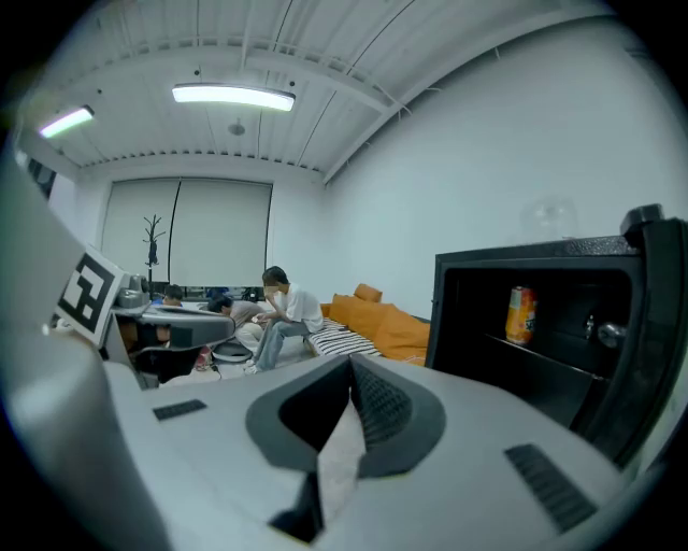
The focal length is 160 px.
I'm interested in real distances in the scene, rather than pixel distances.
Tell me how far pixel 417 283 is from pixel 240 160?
10.659ft

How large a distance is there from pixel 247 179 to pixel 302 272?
1.935 meters

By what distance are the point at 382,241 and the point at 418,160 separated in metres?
0.817

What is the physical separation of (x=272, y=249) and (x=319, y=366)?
281.5 cm

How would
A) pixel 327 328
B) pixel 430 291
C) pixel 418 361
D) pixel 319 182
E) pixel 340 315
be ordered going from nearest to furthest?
pixel 418 361 < pixel 430 291 < pixel 327 328 < pixel 340 315 < pixel 319 182

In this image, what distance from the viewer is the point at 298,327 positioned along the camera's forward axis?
1.451 metres

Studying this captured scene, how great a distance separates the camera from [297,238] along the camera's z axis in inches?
106.92

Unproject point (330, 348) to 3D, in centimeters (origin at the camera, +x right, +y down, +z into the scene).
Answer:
(-15.2, 58.7, 123.7)

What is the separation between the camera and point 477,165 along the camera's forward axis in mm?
737

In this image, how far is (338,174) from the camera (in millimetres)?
2560

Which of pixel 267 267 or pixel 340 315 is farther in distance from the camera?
pixel 267 267

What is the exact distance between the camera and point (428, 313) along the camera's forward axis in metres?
1.112

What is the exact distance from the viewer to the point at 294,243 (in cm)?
269.6

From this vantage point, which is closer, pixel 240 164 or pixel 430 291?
pixel 430 291

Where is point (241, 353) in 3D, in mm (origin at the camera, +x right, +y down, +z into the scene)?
(-1175, 849, 1470)

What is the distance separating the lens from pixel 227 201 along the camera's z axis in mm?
2242

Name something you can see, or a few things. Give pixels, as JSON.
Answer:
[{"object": "can", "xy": [521, 313]}]

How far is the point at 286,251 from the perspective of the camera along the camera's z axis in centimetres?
264.6
